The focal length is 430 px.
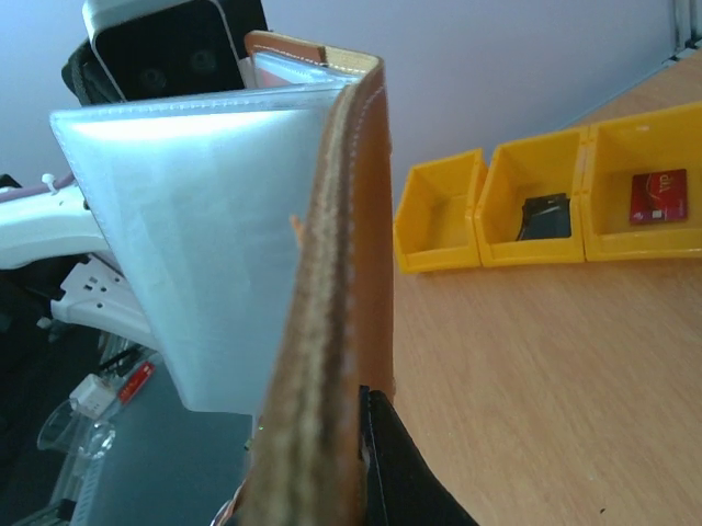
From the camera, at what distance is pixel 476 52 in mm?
649

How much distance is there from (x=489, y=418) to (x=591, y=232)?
0.23 m

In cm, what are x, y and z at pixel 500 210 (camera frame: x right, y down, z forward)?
(20.8, -6.7, 58.6)

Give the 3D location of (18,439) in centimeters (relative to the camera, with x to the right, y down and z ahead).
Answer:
(-200.6, 109.7, 259.5)

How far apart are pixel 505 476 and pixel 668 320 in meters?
0.22

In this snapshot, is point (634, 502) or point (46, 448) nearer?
point (634, 502)

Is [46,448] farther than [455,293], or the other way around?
[46,448]

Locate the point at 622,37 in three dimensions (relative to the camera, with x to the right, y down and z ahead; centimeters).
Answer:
(43.4, -35.1, 67.4)

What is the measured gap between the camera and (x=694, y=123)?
18.80 inches

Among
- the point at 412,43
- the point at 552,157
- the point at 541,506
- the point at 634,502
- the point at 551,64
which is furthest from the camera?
the point at 551,64

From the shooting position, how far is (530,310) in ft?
1.66

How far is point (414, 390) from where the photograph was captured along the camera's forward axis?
0.52 m

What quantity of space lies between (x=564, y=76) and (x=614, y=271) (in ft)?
1.25

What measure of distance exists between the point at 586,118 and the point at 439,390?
48.6 cm

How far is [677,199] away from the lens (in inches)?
19.27

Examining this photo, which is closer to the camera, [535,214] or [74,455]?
[535,214]

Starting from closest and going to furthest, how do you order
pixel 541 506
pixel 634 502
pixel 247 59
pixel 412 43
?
1. pixel 247 59
2. pixel 634 502
3. pixel 541 506
4. pixel 412 43

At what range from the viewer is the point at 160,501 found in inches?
24.56

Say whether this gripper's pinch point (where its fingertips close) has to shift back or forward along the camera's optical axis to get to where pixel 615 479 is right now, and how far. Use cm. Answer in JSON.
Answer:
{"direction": "forward", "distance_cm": 26.7}

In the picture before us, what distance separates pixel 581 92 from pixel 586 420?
22.11 inches

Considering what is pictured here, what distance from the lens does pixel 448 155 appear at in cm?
74.8

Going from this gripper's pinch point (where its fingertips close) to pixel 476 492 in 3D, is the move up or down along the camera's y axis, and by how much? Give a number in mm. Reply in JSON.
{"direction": "down", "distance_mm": 192}

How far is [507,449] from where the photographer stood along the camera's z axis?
0.42 metres

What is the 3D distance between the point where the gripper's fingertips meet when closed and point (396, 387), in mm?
465

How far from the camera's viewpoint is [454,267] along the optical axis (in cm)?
59.0

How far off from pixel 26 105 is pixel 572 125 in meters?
0.81

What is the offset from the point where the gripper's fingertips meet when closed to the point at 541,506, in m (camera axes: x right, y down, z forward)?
(0.171, 0.185, 0.283)
